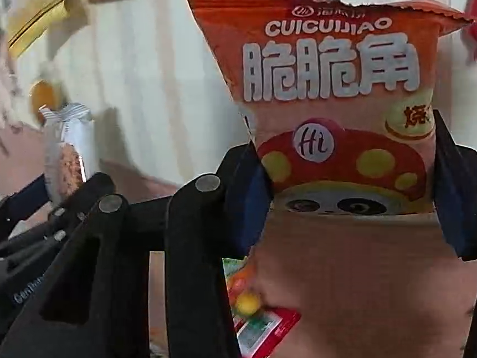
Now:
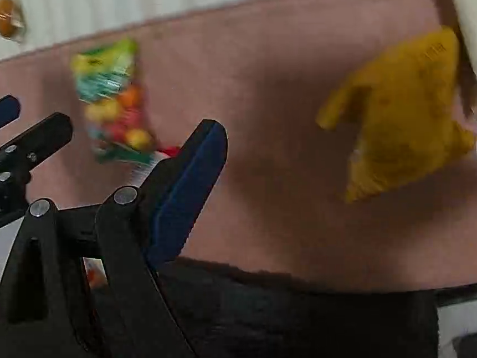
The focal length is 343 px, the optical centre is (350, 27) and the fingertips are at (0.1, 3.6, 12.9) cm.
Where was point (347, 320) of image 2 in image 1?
out of view
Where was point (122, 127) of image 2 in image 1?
[231, 293]
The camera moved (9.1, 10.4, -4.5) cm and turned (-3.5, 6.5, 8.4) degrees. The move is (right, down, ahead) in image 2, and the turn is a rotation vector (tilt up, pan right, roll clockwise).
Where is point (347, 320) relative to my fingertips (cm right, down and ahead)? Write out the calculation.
Same point in image 1: out of view, so can't triangulate
Depth ≈ 21.1 cm
Right of the camera ≈ -0.3 cm
Down from the camera ≈ 24.9 cm
From the fingertips = (right, down, depth) - fingertips = (-0.3, 24.9, 21.1) - (0.1, 3.6, 12.9) = (-0.4, 21.3, 8.2) cm
Between the fingers? no
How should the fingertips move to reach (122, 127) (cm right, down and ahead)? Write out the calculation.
Same point in image 1: (231, 293)
Lens distortion: too large to triangulate
Depth ≈ 21.4 cm
Right of the camera ≈ -17.6 cm
Down from the camera ≈ 7.7 cm
From the fingertips = (right, down, depth) - fingertips = (-17.6, 7.7, 21.4) - (0.1, 3.6, 12.9) = (-17.7, 4.1, 8.5) cm
Between the fingers? no
